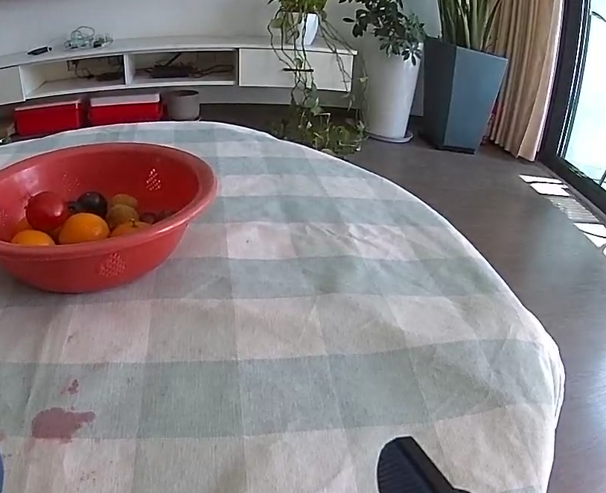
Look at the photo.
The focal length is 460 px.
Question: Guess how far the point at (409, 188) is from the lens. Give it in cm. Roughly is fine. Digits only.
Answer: 178

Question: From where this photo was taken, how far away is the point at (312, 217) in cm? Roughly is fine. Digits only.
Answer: 41

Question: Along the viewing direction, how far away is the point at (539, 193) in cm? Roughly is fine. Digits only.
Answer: 204

